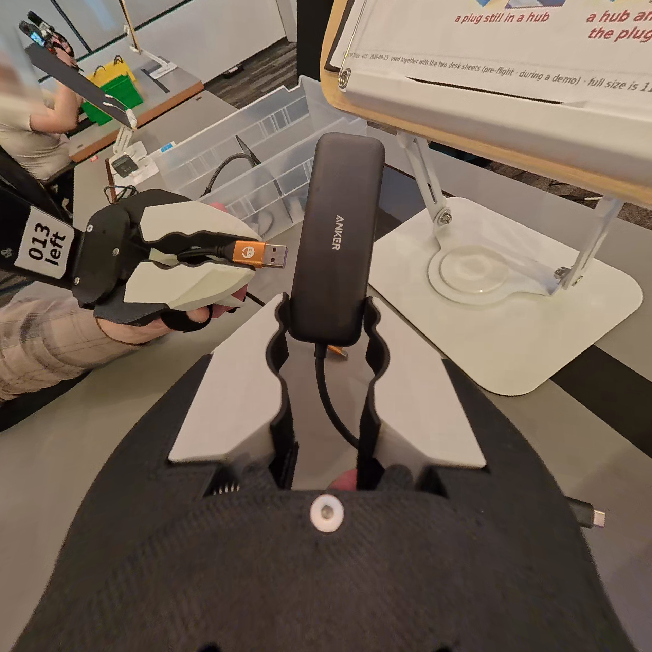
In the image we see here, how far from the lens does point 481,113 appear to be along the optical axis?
0.415 ft

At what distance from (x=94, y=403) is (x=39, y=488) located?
0.304ft

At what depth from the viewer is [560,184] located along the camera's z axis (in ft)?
4.334

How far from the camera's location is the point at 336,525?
0.049m

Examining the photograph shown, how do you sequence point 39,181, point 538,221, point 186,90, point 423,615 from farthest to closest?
point 39,181, point 186,90, point 538,221, point 423,615

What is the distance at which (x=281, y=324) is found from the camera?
0.109 metres

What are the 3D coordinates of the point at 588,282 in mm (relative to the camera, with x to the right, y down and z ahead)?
(236, -39, 247)

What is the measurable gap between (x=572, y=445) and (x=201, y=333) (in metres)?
0.376

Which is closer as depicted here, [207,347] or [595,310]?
[595,310]

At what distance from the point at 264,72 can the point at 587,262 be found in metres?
4.857

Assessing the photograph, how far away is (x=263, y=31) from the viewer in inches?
151.89

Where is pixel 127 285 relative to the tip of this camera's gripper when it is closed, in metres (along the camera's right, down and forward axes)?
(-0.130, -0.012, 0.025)

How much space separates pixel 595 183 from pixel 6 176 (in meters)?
2.359

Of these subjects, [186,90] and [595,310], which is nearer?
[595,310]

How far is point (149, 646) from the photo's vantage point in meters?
0.036

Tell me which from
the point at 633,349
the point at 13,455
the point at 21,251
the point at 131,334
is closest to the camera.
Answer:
the point at 21,251

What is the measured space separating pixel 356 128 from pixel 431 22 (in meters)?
0.208

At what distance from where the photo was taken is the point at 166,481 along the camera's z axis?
0.058 meters

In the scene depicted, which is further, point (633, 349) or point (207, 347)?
point (207, 347)

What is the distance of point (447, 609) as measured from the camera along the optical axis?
1.56 inches

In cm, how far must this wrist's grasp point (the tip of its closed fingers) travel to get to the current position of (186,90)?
186.0

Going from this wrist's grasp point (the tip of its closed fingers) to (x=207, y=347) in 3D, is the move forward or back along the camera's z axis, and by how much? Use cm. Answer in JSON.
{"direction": "forward", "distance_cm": 18.2}

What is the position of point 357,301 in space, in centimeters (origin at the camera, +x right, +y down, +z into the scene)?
(1.6, -1.2, 13.7)

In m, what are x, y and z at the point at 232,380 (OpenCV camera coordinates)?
(-0.028, 0.016, 0.083)

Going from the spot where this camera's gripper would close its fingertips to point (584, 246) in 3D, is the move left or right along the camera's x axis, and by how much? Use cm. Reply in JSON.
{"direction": "right", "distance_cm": 16.5}

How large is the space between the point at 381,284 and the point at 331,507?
27.8 cm

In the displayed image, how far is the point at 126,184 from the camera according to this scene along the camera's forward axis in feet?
3.356
